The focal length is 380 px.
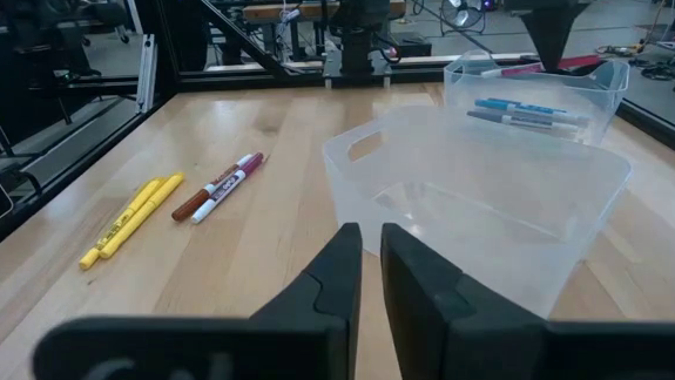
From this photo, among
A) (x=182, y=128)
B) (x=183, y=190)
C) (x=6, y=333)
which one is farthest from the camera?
(x=182, y=128)

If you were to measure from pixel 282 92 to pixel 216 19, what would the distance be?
0.182 meters

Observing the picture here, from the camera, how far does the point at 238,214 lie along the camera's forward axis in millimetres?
383

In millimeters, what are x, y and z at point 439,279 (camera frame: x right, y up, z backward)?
(19, -17, -72)

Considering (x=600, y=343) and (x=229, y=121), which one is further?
(x=229, y=121)

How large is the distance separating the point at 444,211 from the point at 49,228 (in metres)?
0.389

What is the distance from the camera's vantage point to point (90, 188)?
0.442 metres

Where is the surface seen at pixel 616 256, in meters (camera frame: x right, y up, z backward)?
(0.232, -0.055, -0.315)

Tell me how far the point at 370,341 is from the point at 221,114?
1.650 ft

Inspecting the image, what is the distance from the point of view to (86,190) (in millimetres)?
437

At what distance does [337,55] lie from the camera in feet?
2.486

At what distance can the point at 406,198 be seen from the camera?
0.385 metres

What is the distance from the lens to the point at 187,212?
0.376 meters

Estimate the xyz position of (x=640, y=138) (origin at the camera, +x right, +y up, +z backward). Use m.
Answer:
(0.403, 0.068, -0.503)

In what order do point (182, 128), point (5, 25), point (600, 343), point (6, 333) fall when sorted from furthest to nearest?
1. point (5, 25)
2. point (182, 128)
3. point (6, 333)
4. point (600, 343)

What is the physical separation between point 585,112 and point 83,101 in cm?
90.6

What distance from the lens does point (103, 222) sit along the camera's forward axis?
377 millimetres

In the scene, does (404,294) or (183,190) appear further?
(183,190)

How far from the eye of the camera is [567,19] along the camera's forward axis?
0.413 m

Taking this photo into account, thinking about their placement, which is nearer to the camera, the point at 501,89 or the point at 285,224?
the point at 285,224

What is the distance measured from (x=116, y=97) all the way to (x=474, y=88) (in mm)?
702

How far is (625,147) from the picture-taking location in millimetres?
483
